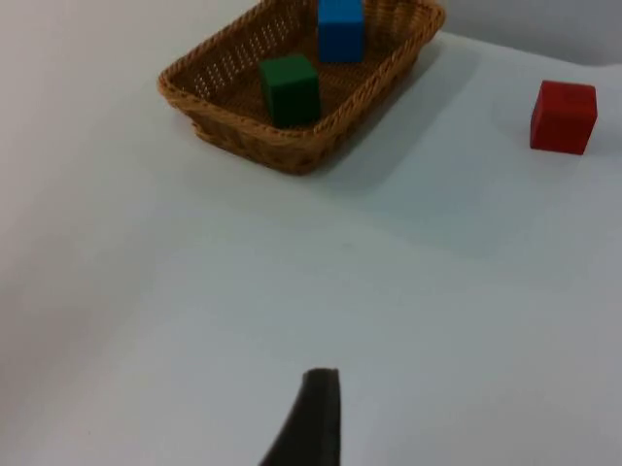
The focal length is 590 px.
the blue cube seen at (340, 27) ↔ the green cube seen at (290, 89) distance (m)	0.126
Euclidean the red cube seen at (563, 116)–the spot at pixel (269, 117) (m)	0.286
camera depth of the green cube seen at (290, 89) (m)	0.578
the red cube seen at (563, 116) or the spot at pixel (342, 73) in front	red cube seen at (563, 116)
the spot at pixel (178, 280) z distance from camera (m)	0.497
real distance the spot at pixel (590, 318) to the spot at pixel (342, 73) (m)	0.377
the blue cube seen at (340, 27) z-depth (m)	0.651
